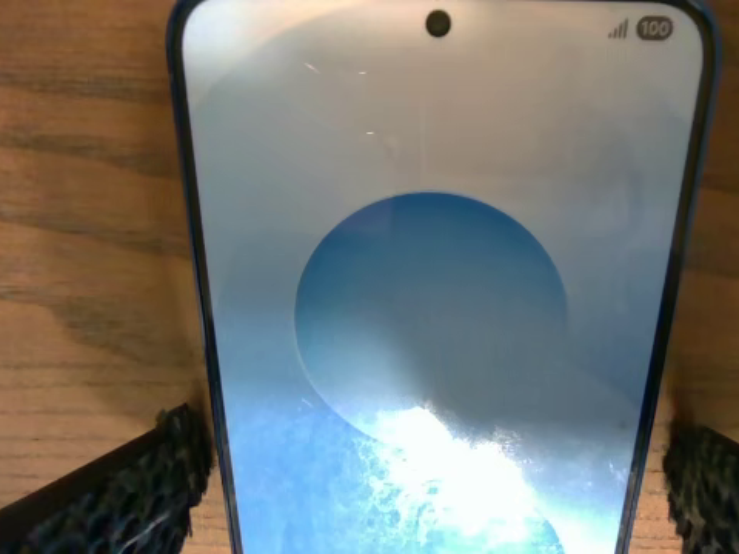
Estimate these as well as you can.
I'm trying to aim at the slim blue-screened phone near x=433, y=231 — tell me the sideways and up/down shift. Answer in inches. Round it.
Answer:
Right 0 in / up 2 in
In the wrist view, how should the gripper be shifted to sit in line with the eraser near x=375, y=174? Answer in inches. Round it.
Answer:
Not in view
